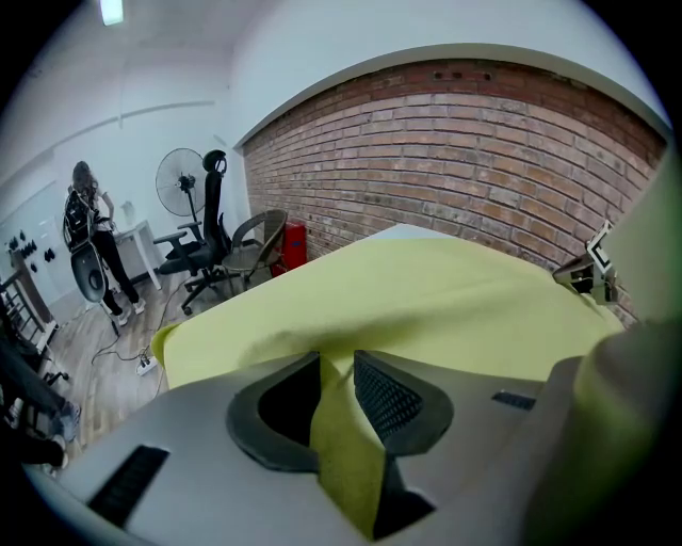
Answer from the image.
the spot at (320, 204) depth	1.09m.
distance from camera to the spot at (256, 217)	1.25m.
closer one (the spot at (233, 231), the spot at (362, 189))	The spot at (362, 189).
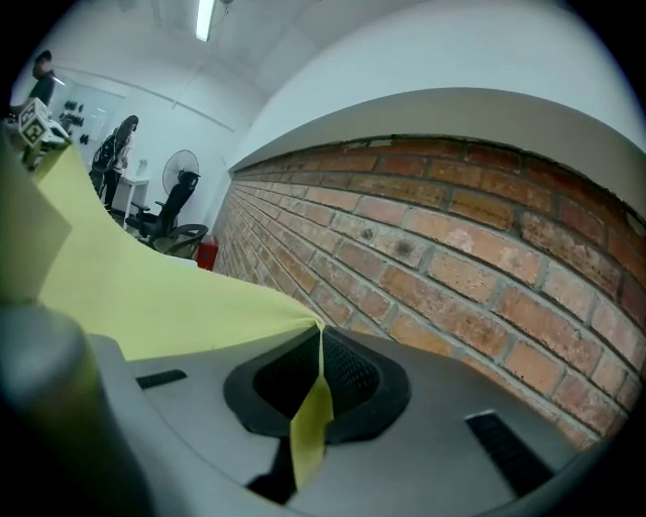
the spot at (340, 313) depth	0.32m.
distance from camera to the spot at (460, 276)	0.19m.
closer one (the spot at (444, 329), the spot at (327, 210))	The spot at (444, 329).
